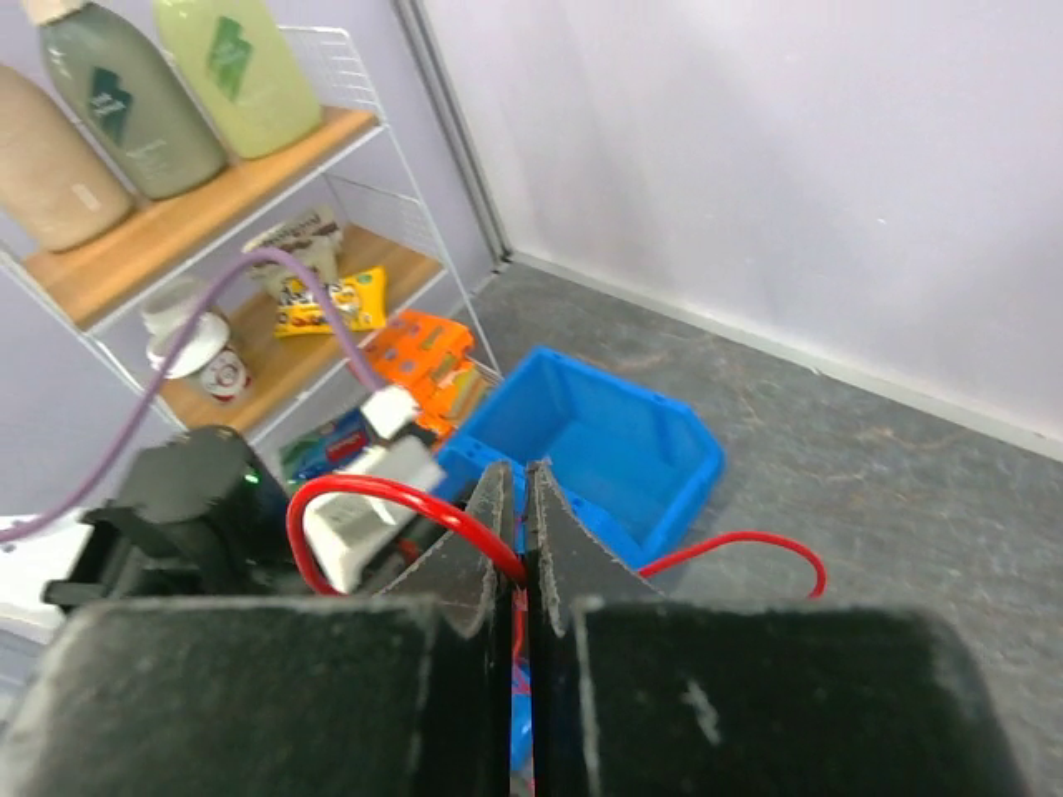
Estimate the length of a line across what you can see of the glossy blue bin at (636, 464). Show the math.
Real size: about 25.8 cm
Edges: (474, 414), (704, 501)
Size in the image = sqrt((704 - 474)^2 + (501 - 414)^2) = 246 px
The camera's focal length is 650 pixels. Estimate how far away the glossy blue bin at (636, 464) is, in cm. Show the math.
Distance = focal length * real size / size in the image = 650 * 25.8 / 246 = 68.2 cm
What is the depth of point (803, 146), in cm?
61.4
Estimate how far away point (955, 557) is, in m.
0.59
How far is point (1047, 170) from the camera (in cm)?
49.0
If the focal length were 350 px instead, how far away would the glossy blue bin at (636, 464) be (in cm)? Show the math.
Distance = focal length * real size / size in the image = 350 * 25.8 / 246 = 36.7 cm
